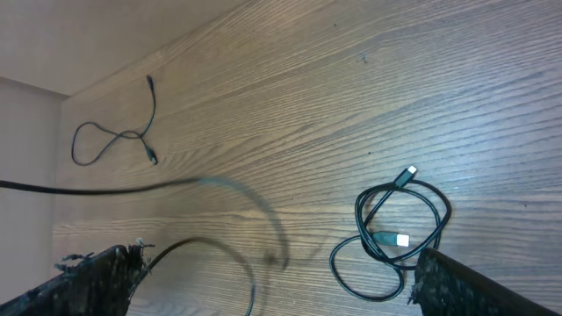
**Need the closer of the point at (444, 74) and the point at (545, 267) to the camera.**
point at (545, 267)

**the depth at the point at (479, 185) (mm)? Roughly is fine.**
305

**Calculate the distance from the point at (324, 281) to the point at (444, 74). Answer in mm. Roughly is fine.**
302

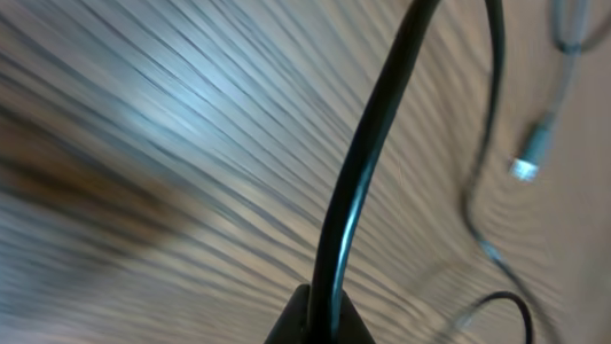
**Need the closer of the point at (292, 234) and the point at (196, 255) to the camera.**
point at (196, 255)

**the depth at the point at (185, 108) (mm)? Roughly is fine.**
109

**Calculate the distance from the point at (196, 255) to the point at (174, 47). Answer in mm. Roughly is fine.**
68

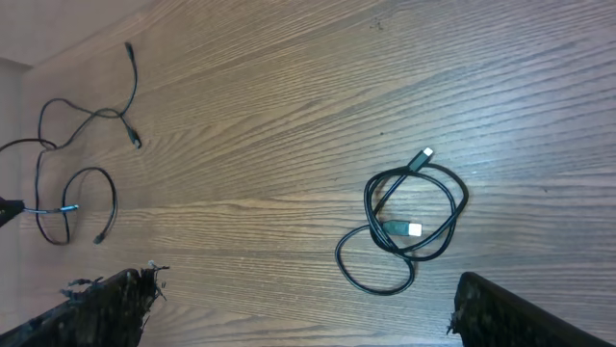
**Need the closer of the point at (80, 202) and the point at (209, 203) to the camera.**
point at (209, 203)

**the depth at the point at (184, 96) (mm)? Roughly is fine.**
518

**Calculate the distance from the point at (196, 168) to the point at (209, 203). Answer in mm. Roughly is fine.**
63

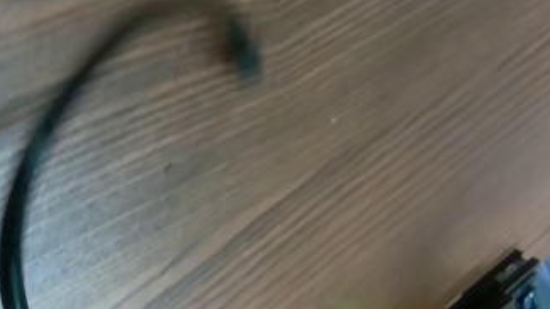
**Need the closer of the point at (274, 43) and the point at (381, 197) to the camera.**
point at (274, 43)

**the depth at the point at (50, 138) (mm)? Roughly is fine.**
169

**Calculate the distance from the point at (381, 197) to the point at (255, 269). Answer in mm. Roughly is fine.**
91

